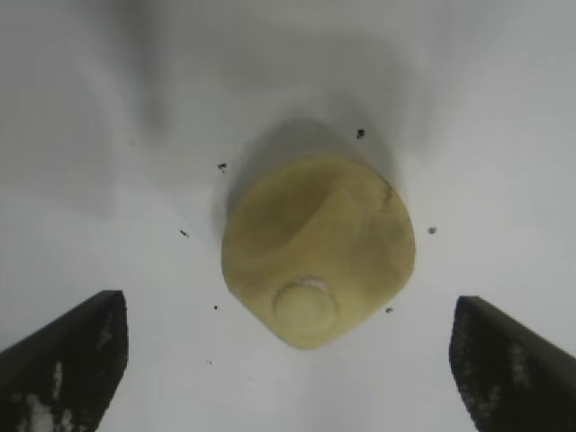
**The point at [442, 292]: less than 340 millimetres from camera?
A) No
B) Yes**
B

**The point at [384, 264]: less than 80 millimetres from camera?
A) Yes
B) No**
B

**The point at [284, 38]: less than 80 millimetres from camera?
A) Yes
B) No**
B

